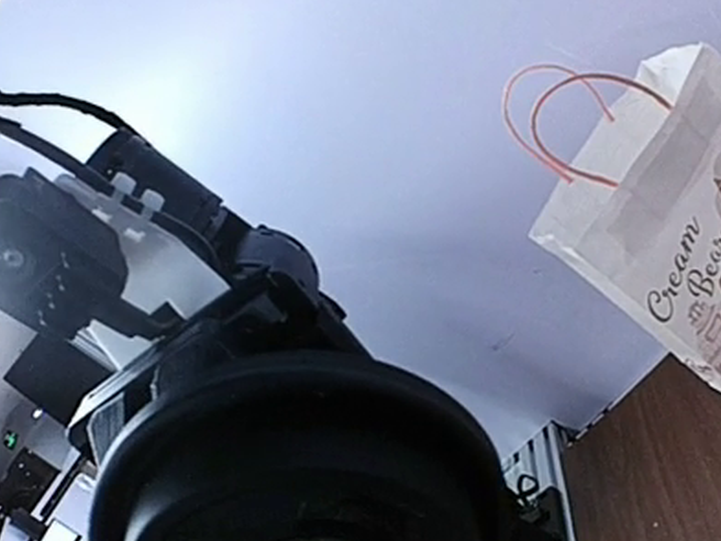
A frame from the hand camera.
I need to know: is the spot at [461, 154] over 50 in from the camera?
no
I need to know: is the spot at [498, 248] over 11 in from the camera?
yes
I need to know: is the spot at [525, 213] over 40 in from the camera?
no
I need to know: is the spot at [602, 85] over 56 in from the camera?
no
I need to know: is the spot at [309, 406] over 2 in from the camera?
yes
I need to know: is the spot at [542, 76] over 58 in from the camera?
no
